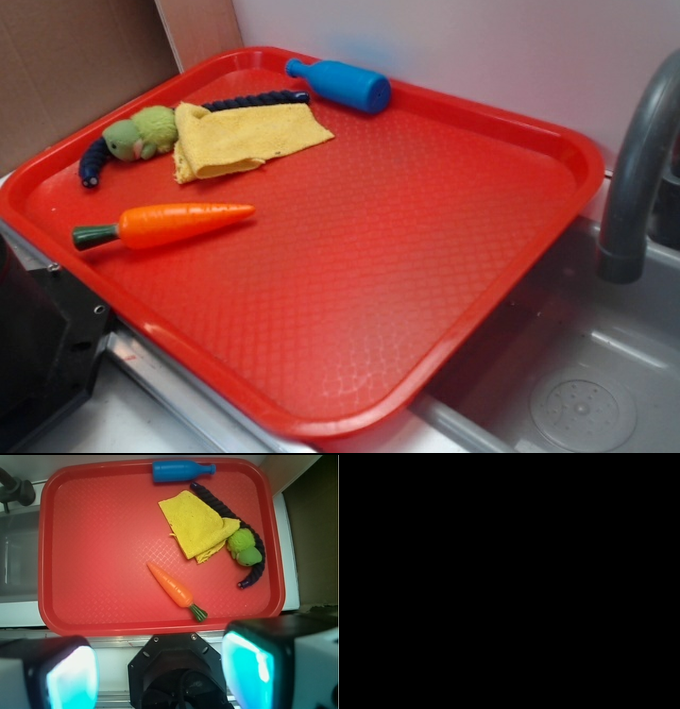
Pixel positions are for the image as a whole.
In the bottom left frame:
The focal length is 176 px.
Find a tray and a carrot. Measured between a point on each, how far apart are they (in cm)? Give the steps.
Tray: at (100, 555), depth ≈ 28.0 cm
Carrot: at (172, 586), depth ≈ 26.4 cm
Offset in the image plane ≈ 12.6 cm
Depth offset = 28.0 - 26.4 = 1.6 cm
Total distance = sqrt(offset in the image plane^2 + depth offset^2) = sqrt(12.6^2 + 1.6^2) = 12.7 cm
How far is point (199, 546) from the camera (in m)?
0.269
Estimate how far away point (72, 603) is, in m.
0.274
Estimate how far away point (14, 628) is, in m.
0.282
